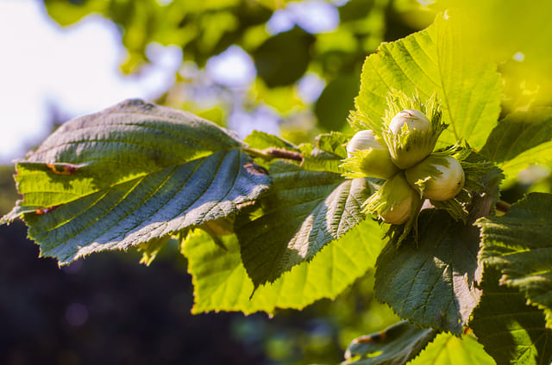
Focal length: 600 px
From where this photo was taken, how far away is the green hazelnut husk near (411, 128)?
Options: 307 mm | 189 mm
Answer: 189 mm
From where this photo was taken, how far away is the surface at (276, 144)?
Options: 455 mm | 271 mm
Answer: 271 mm
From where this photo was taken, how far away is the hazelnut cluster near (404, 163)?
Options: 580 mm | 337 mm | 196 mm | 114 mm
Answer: 196 mm
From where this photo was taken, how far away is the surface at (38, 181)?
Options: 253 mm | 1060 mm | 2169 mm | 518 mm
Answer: 253 mm
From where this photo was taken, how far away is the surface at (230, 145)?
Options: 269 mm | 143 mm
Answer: 269 mm
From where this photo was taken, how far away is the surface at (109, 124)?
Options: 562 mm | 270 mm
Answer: 270 mm
